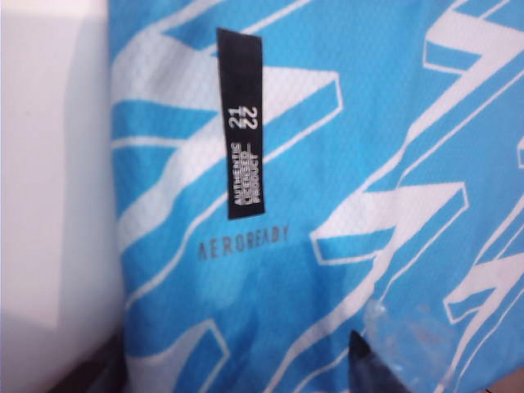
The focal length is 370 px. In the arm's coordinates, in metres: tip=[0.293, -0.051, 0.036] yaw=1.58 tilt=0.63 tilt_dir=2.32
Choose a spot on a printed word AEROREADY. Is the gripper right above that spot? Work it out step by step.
Printed word AEROREADY: pixel (244, 243)
Spot straight below the gripper: (214, 325)
Error right in the image: about 0.009 m
Error up in the image: about 0.022 m
Image right, in the arm's axes = (cos(yaw), sin(yaw)) = (cos(1.58), sin(1.58)) = (-0.009, 1.000)
Image up, in the arm's axes = (-sin(yaw), cos(yaw)) = (-1.000, -0.009)
Move = error right * image right + error up * image up = 0.009 * (-0.009, 1.000) + 0.022 * (-1.000, -0.009) = (-0.022, 0.009) m
Goal = tip + move = (0.293, -0.051) + (-0.022, 0.009) = (0.271, -0.042) m
Length of the move = sqrt((-0.022)^2 + 0.009^2) = 0.024 m
Lined up (within 0.02 m)? 0.024 >= 0.02, so no
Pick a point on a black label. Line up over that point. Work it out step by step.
Black label: pixel (241, 124)
Spot straight below the gripper: (214, 325)
Error right in the image: about 0.008 m
Error up in the image: about 0.057 m
Image right, in the arm's axes = (cos(yaw), sin(yaw)) = (cos(1.58), sin(1.58)) = (-0.009, 1.000)
Image up, in the arm's axes = (-sin(yaw), cos(yaw)) = (-1.000, -0.009)
Move = error right * image right + error up * image up = 0.008 * (-0.009, 1.000) + 0.057 * (-1.000, -0.009) = (-0.057, 0.007) m
Goal = tip + move = (0.293, -0.051) + (-0.057, 0.007) = (0.236, -0.044) m
Length of the move = sqrt((-0.057)^2 + 0.007^2) = 0.057 m
Lined up to begin with (within 0.02 m)? 0.057 >= 0.02, so no
